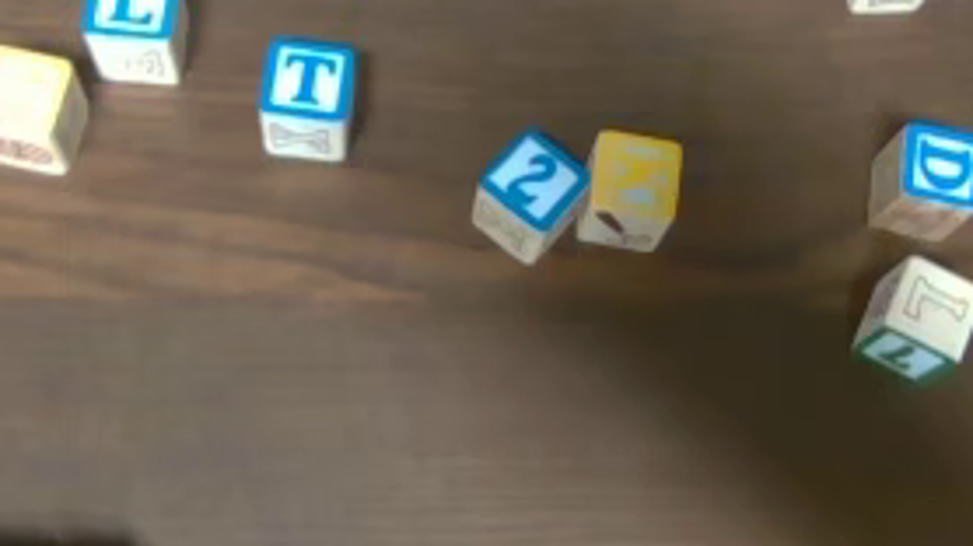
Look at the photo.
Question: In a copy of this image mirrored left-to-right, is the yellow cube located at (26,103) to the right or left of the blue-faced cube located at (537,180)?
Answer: right

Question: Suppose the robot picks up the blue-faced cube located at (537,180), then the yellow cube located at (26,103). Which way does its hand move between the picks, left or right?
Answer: left

